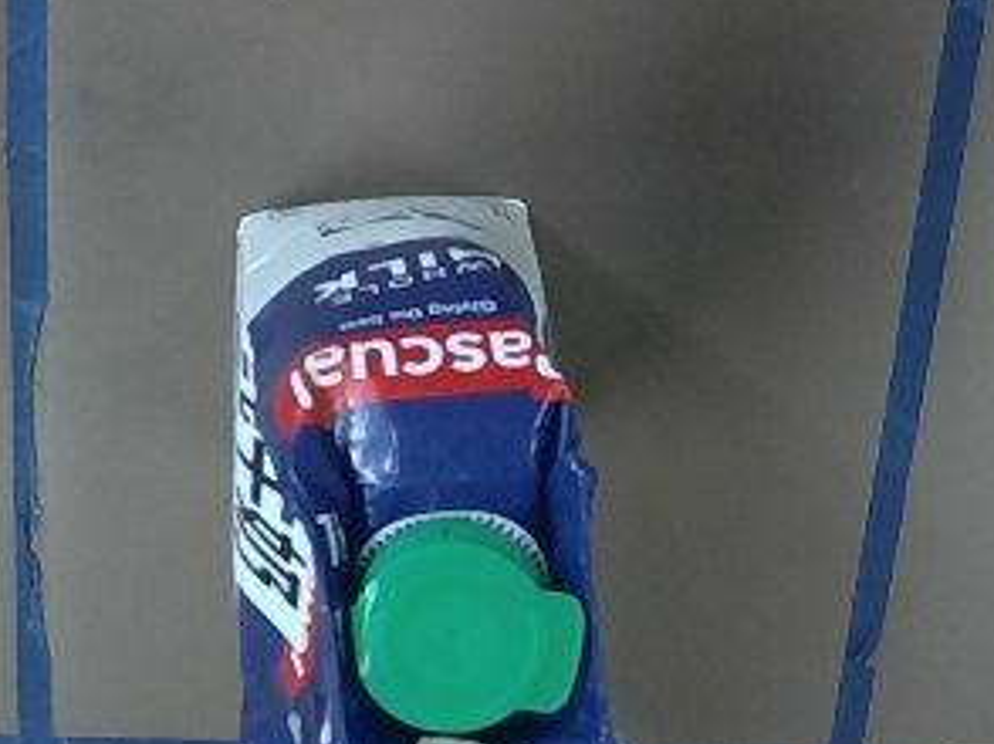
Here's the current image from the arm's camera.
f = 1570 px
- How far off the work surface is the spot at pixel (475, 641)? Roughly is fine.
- 19 centimeters.
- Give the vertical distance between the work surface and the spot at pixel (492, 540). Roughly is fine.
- 18 centimeters.
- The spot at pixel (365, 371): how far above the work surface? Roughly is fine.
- 16 centimeters.
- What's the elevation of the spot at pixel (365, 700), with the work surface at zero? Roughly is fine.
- 19 centimeters.
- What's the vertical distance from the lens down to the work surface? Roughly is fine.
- 40 centimeters.
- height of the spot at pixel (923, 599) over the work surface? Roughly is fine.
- 0 centimeters.
